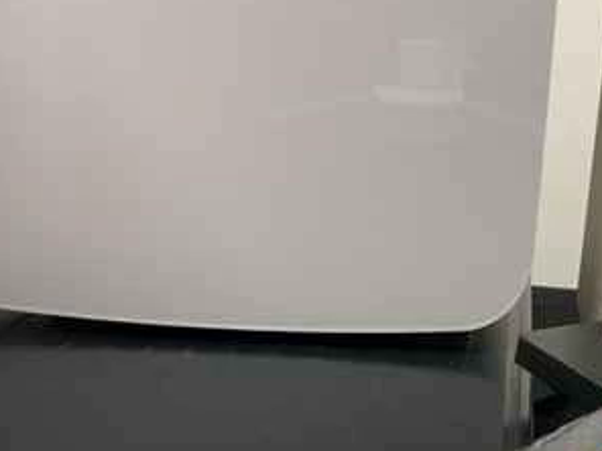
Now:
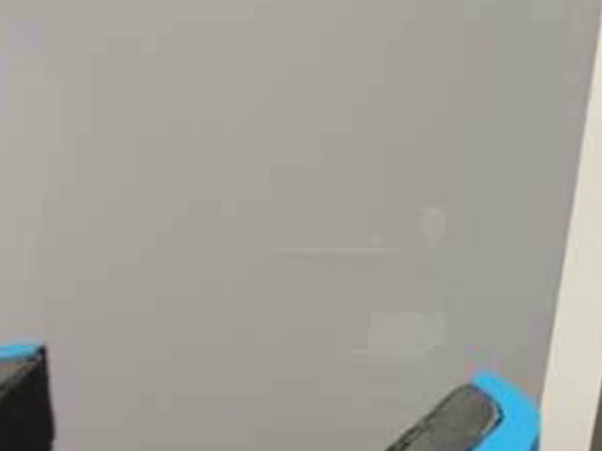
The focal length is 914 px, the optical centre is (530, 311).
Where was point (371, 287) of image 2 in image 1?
out of view
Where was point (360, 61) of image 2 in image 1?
out of view
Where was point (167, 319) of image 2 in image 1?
out of view
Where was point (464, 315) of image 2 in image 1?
out of view
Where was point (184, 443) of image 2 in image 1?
out of view
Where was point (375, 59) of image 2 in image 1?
out of view
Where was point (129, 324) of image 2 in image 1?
out of view
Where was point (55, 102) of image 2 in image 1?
out of view
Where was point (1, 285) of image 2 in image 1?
out of view
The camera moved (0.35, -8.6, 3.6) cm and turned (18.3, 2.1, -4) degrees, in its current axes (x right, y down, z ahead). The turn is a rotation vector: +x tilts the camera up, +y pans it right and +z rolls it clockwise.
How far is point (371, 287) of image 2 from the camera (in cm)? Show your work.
In image 1: out of view, so can't triangulate
Estimated depth ≈ 31.9 cm
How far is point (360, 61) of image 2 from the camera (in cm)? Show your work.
In image 1: out of view, so can't triangulate
Estimated depth ≈ 31.6 cm
